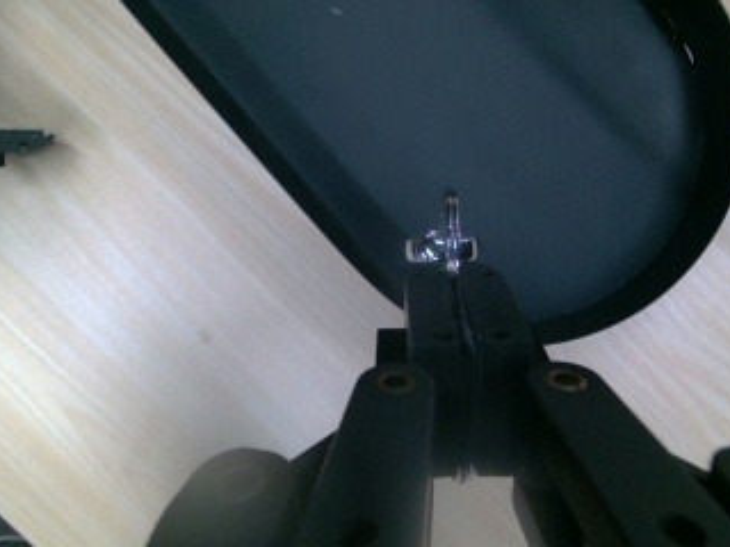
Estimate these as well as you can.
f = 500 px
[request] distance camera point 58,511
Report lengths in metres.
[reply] 0.263 m
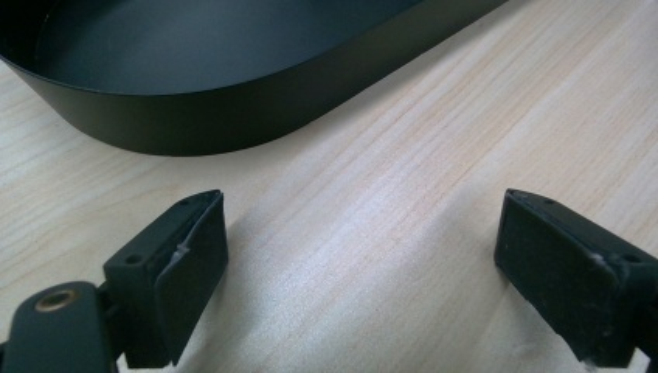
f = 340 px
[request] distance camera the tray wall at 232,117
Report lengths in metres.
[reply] 0.108 m
